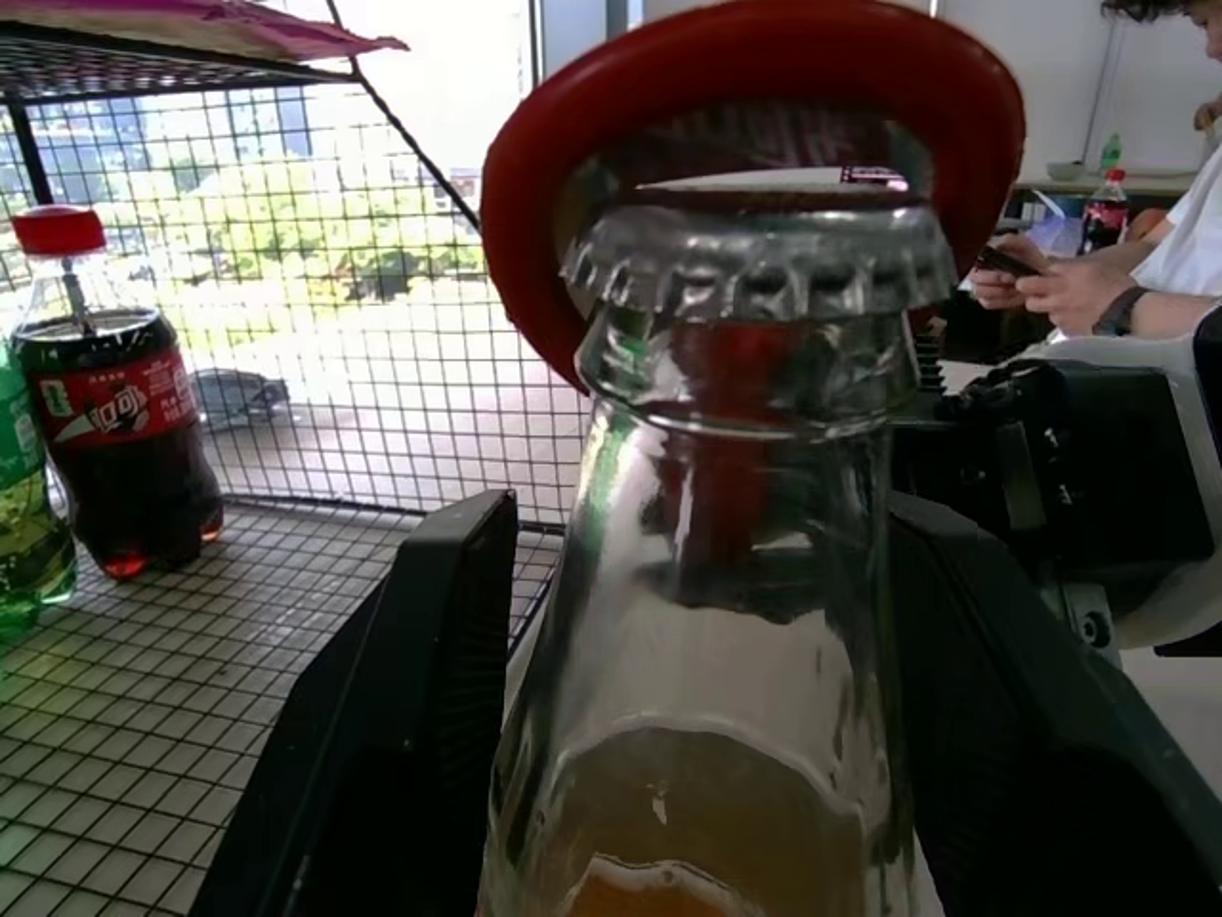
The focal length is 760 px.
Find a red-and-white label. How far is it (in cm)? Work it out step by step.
Position in the image: (90, 409)
Edge pixels: (108, 370), (121, 439)
Size in the image = sqrt((121 - 108)^2 + (439 - 370)^2) = 70 px
Actual size ≈ 3.0 cm
Depth = focal length * actual size / size in the image = 760 * 3.0 / 70 = 32.6 cm
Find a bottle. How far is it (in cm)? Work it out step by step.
Position in the image: (100, 358)
Edge pixels: (49, 207), (168, 564)
Size in the image = sqrt((168 - 49)^2 + (564 - 207)^2) = 376 px
Actual size ≈ 15.8 cm
Depth = focal length * actual size / size in the image = 760 * 15.8 / 376 = 31.9 cm
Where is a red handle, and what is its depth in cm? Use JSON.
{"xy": [881, 58], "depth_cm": 6.1}
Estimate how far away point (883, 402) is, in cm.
7.0
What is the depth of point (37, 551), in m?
0.30
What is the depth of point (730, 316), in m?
0.07
